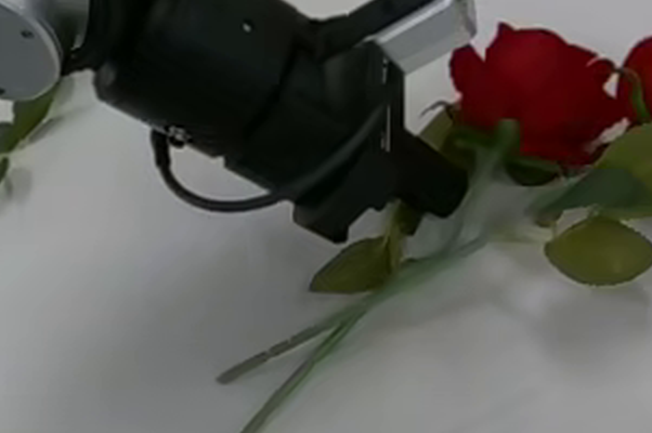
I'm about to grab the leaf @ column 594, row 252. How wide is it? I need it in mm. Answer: ~37 millimetres.
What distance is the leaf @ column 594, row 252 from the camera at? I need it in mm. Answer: ~386 millimetres.
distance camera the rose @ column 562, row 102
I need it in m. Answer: ~0.420 metres.
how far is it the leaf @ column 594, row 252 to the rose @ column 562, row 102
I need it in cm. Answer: ~7.9 centimetres.
